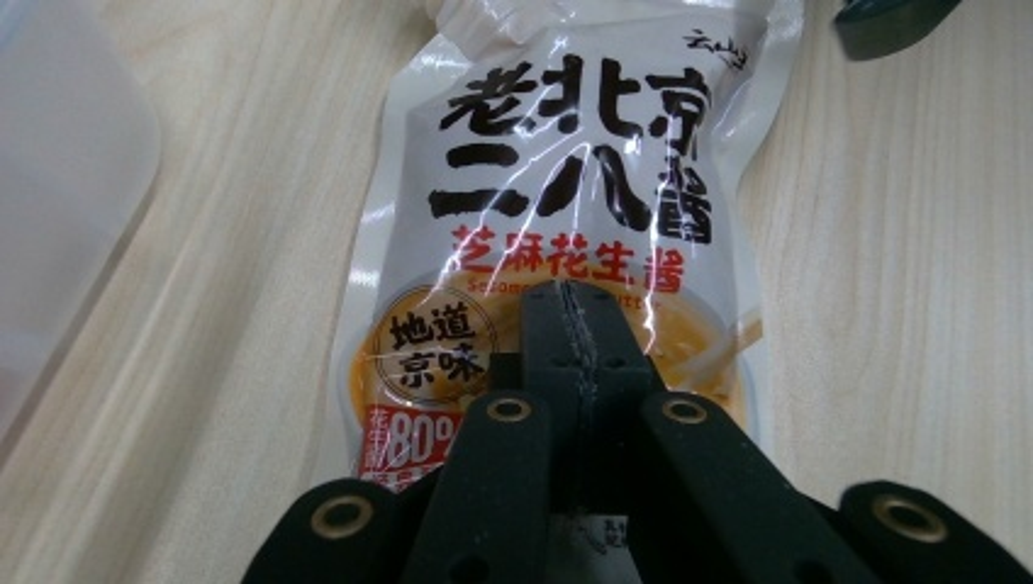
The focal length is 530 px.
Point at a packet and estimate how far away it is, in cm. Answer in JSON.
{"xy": [568, 147], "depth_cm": 10.4}
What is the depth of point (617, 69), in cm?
10.8
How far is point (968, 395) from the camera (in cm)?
12.2
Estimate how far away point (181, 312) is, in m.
0.108
